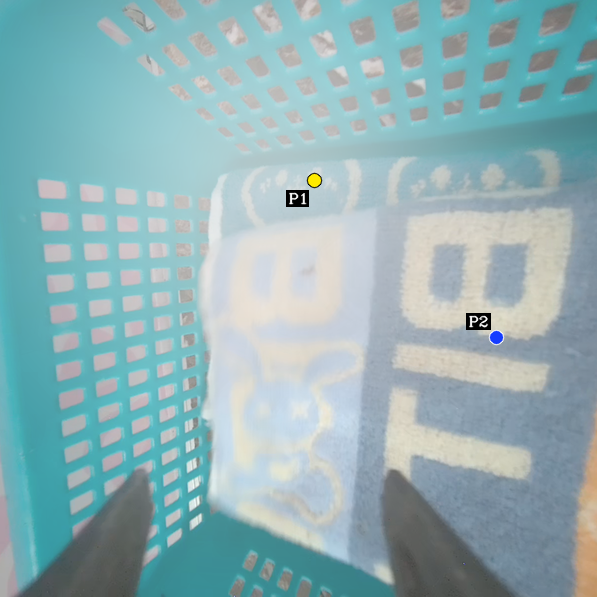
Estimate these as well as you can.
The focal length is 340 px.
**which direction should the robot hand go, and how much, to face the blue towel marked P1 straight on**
0.022 m right / 0.067 m up

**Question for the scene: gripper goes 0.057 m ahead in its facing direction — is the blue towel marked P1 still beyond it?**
Yes

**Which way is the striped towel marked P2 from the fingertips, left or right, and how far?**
0.070 m right

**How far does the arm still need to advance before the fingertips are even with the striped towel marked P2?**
0.022 m

